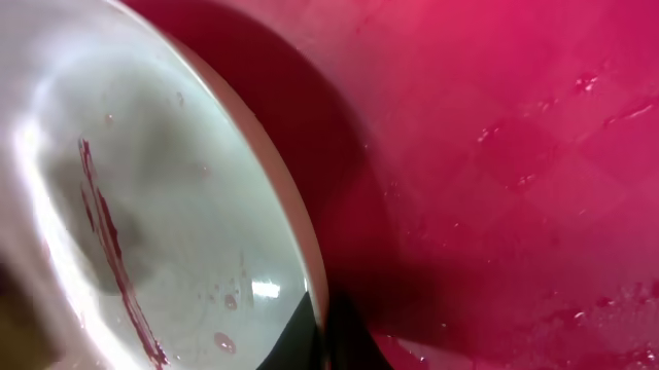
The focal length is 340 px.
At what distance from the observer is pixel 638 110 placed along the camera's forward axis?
5.8cm

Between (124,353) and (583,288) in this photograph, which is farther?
(124,353)

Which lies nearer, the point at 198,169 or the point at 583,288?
the point at 583,288

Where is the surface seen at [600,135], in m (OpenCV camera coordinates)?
(0.051, -0.009, 0.061)

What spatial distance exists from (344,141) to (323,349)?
0.163 ft

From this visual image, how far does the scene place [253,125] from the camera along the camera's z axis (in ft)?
0.300

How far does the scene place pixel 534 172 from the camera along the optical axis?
0.067 metres

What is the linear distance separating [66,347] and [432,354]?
167 mm

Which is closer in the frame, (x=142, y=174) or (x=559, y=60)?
(x=559, y=60)

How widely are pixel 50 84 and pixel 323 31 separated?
116 millimetres

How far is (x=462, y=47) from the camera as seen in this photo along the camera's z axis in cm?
6.7

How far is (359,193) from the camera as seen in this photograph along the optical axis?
85mm

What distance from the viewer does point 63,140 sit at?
5.26 inches

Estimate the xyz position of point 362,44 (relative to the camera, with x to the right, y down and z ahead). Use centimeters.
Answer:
(0.8, -3.2, 7.6)

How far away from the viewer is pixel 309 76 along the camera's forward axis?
0.083 meters

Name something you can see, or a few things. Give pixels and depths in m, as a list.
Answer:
- plate (185, 206): 0.108 m
- tray (515, 154): 0.068 m

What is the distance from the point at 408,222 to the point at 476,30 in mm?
44

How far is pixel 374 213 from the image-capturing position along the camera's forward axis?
85mm
